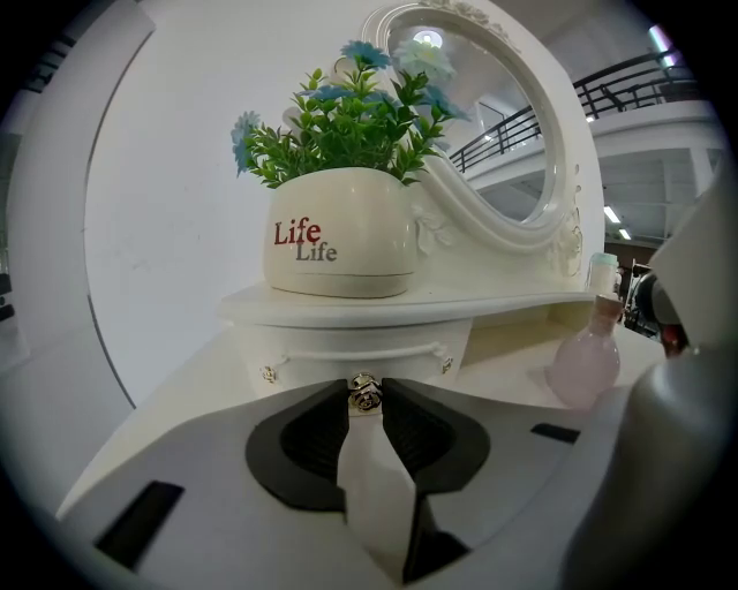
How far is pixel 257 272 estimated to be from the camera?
0.720 ft

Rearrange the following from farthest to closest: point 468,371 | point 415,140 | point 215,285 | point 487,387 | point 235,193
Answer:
point 215,285
point 235,193
point 468,371
point 487,387
point 415,140

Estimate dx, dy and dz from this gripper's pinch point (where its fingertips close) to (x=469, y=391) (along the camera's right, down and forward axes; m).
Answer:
(0.090, 0.038, 0.028)

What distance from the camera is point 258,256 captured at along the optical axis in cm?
21.4

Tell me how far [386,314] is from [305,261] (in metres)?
0.06

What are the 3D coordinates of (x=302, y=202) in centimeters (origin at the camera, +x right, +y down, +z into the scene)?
(-3.7, -5.5, 9.2)

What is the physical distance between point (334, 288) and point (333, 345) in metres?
0.03

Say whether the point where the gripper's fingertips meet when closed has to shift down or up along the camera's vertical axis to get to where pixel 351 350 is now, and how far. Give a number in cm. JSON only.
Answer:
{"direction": "up", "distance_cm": 2.0}

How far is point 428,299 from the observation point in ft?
0.35

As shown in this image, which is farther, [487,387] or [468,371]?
[468,371]

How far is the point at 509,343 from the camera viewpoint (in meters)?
0.21

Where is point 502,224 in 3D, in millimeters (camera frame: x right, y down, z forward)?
(211, -111, 220)

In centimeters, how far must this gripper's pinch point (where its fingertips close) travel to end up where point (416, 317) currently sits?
4.6

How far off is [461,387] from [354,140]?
0.21 meters

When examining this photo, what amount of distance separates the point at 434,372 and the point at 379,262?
8.9 centimetres

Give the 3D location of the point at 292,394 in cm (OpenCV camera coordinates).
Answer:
(-3.8, 5.1, 7.8)

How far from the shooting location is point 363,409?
0.328ft

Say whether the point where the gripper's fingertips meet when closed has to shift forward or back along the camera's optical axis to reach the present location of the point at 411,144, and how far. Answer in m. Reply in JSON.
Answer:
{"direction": "back", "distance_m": 0.020}

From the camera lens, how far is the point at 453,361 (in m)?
0.12

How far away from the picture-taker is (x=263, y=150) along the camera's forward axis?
94mm

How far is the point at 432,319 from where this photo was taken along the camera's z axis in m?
0.11

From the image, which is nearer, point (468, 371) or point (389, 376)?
point (389, 376)

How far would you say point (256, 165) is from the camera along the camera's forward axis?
10.9 cm

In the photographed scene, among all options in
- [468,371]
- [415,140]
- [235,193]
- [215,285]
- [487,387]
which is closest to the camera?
[415,140]

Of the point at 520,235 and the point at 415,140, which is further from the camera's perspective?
the point at 520,235

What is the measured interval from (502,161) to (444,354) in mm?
353

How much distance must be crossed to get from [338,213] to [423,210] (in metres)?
0.16
